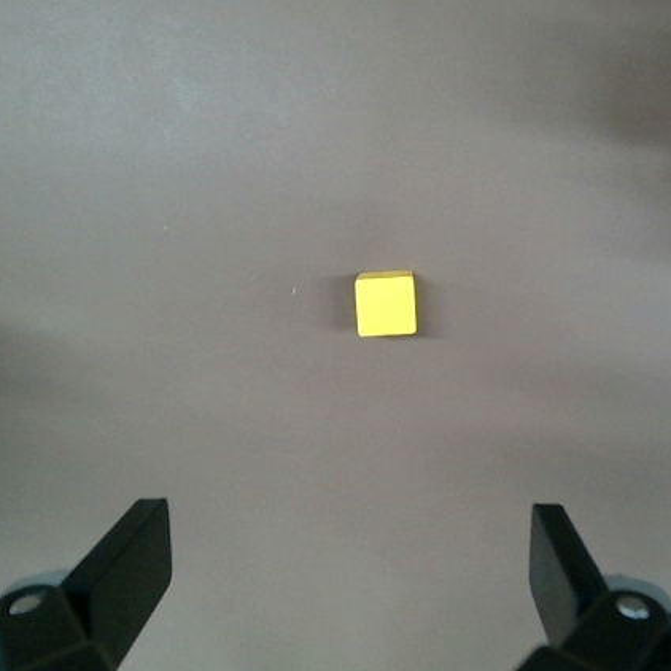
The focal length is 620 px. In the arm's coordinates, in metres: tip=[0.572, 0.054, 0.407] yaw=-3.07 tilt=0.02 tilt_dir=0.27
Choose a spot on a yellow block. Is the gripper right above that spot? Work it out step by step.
Yellow block: pixel (383, 293)
Going straight down, the gripper lands at: (388, 314)
Error right in the picture: about -0.004 m
Error up in the picture: about 0.018 m
Picture right, in the arm's axes = (cos(yaw), sin(yaw)) = (cos(-3.07), sin(-3.07)) = (-0.997, -0.072)
Picture up, in the arm's axes = (-sin(yaw), cos(yaw)) = (0.072, -0.997)
Move = error right * picture right + error up * picture up = -0.004 * (-0.997, -0.072) + 0.018 * (0.072, -0.997) = (0.005, -0.018) m
Goal = tip + move = (0.572, 0.054) + (0.005, -0.018) = (0.577, 0.036) m
Distance to move = sqrt(0.005^2 + (-0.018)^2) = 0.019 m
Lined up (within 0.02 m)? 0.019 < 0.02, so yes
